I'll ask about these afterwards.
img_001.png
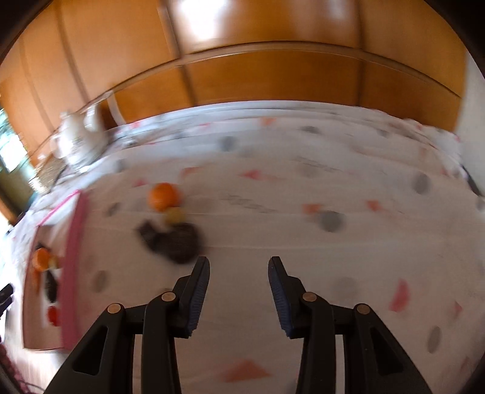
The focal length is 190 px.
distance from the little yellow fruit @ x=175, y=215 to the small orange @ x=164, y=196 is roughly 3.0 cm
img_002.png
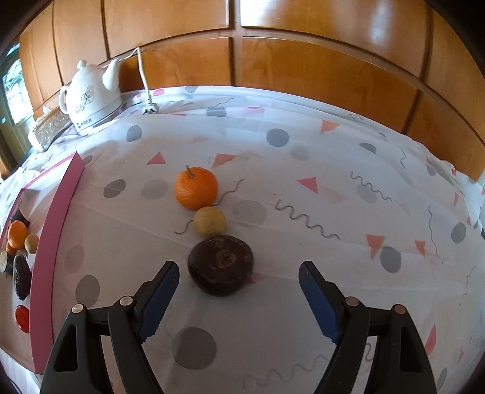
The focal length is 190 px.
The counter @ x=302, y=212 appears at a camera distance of 17.0 cm.
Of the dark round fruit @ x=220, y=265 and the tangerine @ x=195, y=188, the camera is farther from the tangerine.
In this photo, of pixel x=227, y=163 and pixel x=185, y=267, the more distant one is pixel x=227, y=163.
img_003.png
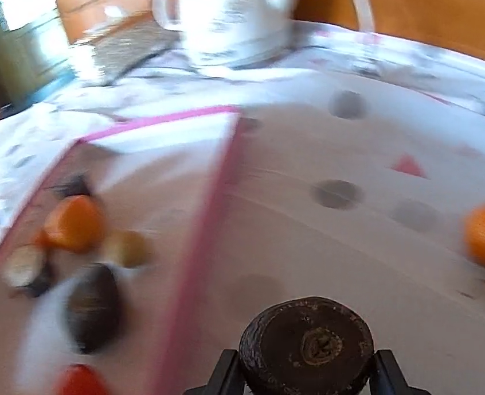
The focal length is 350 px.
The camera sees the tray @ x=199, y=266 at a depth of 19.5 cm.
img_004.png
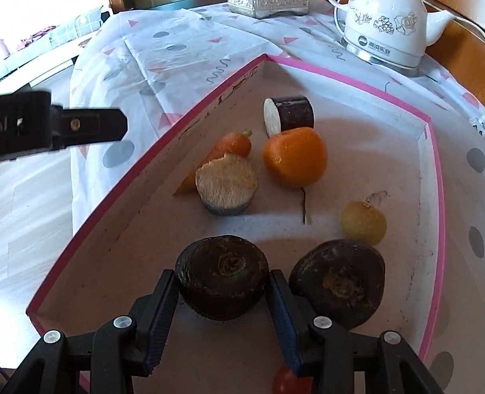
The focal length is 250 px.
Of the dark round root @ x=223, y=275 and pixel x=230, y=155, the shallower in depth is the dark round root @ x=223, y=275.
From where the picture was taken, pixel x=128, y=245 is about 13.6 cm away.
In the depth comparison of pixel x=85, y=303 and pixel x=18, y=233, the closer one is pixel x=85, y=303.
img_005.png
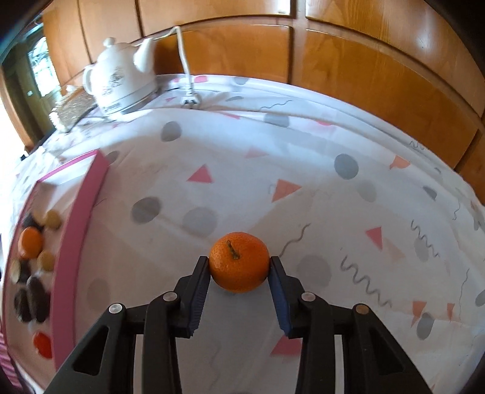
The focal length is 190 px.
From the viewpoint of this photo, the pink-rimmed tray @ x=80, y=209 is 14.4 cm away.
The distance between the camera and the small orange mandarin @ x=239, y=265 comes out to 10.3 cm.
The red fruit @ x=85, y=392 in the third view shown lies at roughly 13.7 cm from the camera.
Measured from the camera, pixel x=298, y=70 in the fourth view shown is 22.4 cm away.
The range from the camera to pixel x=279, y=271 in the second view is 13.5 cm.
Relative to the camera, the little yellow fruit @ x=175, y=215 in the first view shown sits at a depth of 20.0 cm.
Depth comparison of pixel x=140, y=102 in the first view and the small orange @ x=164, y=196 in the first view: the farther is pixel x=140, y=102 in the first view.
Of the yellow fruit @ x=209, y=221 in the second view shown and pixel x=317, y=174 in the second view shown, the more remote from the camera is pixel x=317, y=174 in the second view shown.
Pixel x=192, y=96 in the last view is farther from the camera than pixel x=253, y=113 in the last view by 4.5 cm.
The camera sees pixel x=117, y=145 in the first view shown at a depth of 42.2 cm.
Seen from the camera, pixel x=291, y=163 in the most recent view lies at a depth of 19.2 cm.
